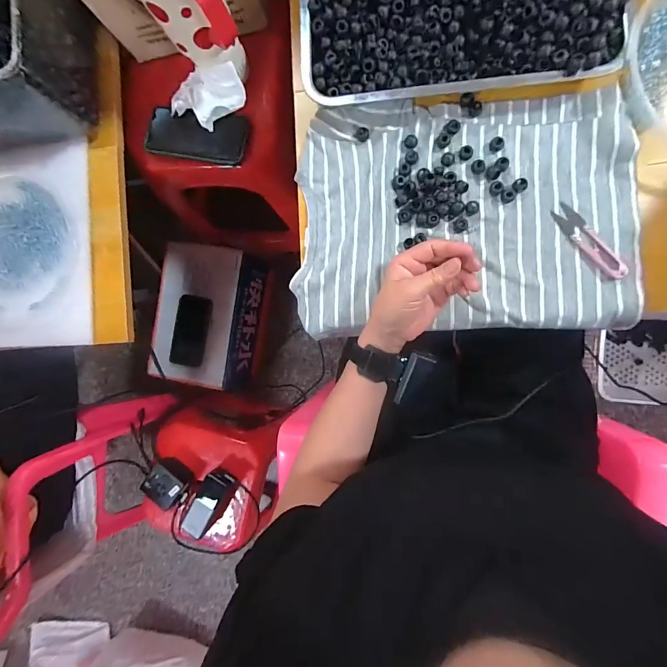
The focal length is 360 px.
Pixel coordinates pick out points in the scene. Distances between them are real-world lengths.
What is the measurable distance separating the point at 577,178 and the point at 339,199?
10.62 inches

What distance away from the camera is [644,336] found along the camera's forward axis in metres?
0.86

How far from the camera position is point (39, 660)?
1.04m

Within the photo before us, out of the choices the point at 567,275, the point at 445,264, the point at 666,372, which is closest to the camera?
the point at 445,264

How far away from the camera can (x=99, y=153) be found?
543 mm

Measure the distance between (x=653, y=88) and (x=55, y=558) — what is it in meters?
1.15

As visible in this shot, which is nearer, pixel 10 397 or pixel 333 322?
pixel 333 322

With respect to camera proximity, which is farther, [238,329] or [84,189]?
[238,329]

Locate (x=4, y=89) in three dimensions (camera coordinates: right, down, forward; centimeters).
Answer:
(-44.6, -33.1, 48.4)

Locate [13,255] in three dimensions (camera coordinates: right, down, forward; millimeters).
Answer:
(-497, -122, 554)

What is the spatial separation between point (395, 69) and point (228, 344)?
617 mm

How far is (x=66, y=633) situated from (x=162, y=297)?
107.4cm

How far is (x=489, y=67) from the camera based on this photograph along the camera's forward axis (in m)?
0.40

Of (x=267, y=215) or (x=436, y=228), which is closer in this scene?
(x=436, y=228)

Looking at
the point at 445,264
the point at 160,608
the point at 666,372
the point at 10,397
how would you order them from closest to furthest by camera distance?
1. the point at 445,264
2. the point at 10,397
3. the point at 666,372
4. the point at 160,608

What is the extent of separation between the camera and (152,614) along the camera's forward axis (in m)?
1.03

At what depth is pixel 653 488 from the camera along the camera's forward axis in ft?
1.38

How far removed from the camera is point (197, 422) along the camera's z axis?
31.46 inches

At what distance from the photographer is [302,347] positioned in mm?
999

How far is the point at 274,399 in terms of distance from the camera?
0.98 metres

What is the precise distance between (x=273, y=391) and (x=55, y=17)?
799mm

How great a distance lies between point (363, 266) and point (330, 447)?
0.725ft

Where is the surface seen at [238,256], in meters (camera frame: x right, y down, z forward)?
(-0.218, -0.176, 0.822)
